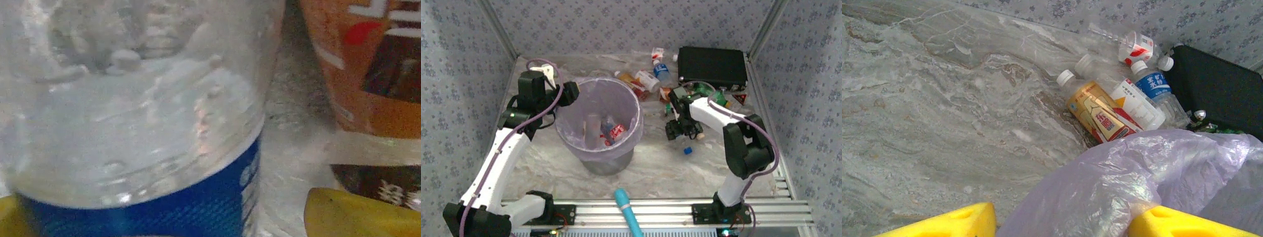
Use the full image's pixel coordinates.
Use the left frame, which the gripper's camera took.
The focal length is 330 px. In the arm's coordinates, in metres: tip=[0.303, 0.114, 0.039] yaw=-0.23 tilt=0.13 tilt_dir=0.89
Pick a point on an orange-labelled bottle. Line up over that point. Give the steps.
Orange-labelled bottle: at (379, 8)
Where the gripper would land: (171, 157)
Gap right in the image ≈ 0.038 m
Gap up in the image ≈ 0.056 m
Image right, in the arm's axes = (cos(yaw), sin(yaw)) = (cos(-0.23), sin(-0.23)) = (0.974, -0.228)
Image up, in the arm's axes = (-sin(yaw), cos(yaw)) = (0.228, 0.974)
Move = gap right * image right + gap up * image up = 0.038 * (0.974, -0.228) + 0.056 * (0.228, 0.974) = (0.050, 0.046) m
New position = tip + move = (0.303, 0.114) + (0.050, 0.046) = (0.353, 0.160) m
Distance to move = sqrt(0.050^2 + 0.046^2) = 0.068 m
Lined up before moving (within 0.02 m)? 0.068 >= 0.02, so no
